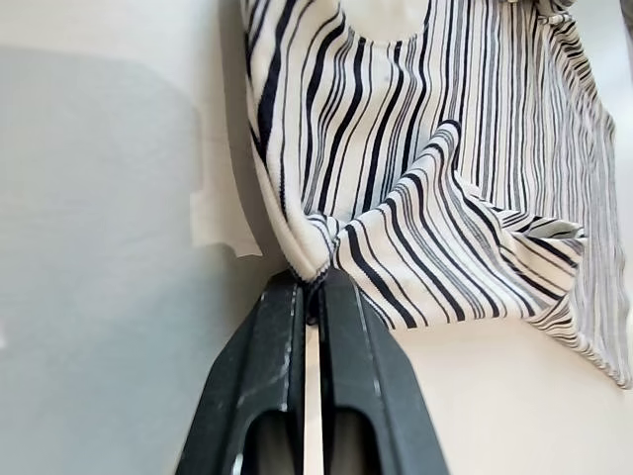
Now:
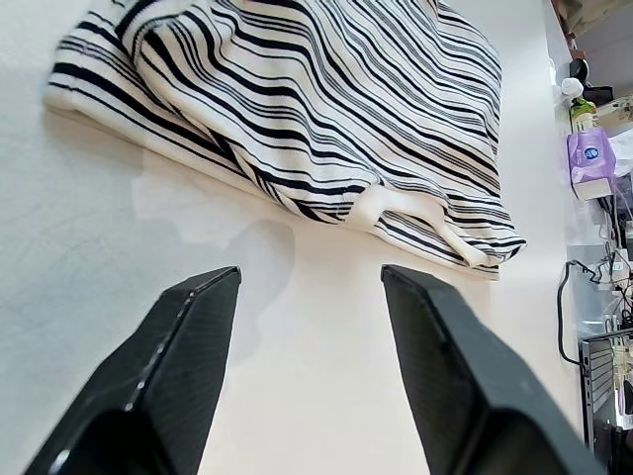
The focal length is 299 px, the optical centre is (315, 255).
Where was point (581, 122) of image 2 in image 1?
out of view
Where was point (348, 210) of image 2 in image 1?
moved
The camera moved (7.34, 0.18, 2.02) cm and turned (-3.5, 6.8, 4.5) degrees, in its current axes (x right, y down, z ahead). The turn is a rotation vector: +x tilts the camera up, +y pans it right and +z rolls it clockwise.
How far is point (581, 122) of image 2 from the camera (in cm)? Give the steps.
Match in image 1: out of view, so can't triangulate
Depth by eye ≈ 65.0 cm
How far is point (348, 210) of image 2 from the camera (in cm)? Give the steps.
Match in image 1: it moved, so can't triangulate
Depth by eye ≈ 15.9 cm
